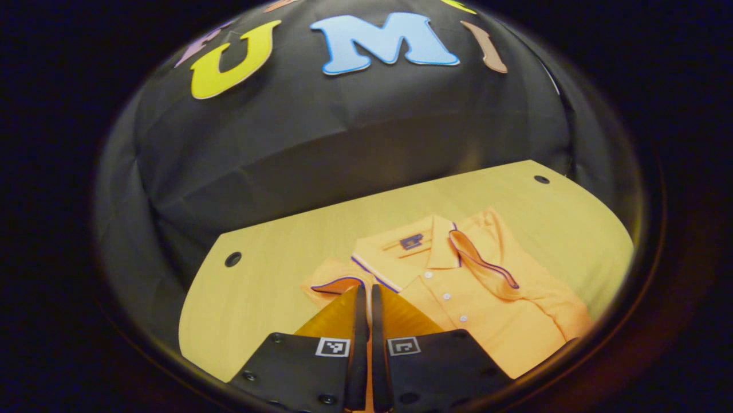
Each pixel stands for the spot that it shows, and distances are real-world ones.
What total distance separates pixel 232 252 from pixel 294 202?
245 mm

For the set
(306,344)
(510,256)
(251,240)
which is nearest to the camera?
(306,344)

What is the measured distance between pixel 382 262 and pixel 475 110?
1.849 ft

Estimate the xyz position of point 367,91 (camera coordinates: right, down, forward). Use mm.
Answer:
(4, -341, 371)

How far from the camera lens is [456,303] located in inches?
6.99

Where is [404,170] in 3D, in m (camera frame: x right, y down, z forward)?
(0.106, -0.128, 0.489)

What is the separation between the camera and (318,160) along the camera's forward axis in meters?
0.455

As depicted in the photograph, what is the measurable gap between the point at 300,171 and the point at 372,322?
0.463m

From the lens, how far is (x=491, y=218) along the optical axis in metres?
0.259

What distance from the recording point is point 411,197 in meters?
0.436

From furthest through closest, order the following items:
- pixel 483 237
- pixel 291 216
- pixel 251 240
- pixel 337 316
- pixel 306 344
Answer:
pixel 291 216 → pixel 251 240 → pixel 483 237 → pixel 337 316 → pixel 306 344

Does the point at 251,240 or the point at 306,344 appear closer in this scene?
the point at 306,344

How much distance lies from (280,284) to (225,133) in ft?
1.624

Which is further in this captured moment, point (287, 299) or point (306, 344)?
point (287, 299)

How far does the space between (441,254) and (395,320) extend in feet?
0.622

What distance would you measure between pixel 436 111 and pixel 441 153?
5.54 inches

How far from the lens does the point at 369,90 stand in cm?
37.1

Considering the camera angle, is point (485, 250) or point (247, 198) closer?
point (485, 250)

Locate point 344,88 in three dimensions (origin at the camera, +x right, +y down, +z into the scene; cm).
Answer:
(-5.4, -35.1, 36.5)

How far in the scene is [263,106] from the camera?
1.198 feet

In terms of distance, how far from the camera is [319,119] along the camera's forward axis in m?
0.403

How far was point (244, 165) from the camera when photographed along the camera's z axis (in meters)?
0.436

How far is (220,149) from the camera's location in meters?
0.396
